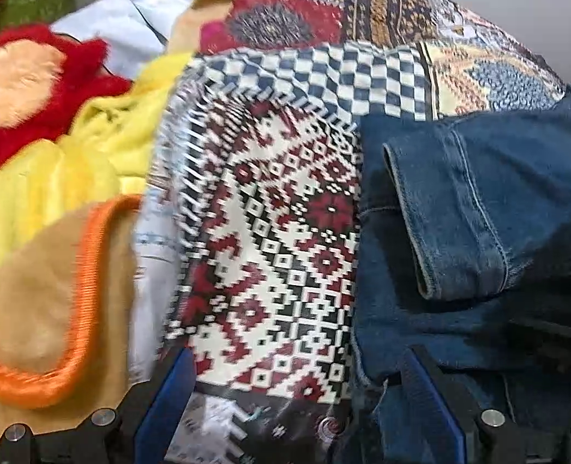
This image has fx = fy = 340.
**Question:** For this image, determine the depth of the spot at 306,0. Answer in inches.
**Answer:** 16.1

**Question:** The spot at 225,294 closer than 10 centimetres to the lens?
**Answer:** No.

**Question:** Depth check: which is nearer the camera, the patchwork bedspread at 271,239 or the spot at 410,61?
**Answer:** patchwork bedspread at 271,239

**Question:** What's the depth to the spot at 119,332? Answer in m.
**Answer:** 0.137

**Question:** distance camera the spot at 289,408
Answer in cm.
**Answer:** 16.1

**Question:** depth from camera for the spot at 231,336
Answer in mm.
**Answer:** 179

